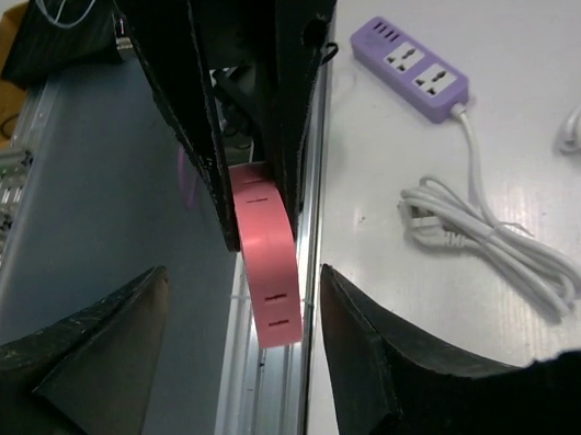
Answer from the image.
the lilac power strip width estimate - 5.6 centimeters
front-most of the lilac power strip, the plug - The plug
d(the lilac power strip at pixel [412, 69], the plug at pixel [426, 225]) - 19.0 centimeters
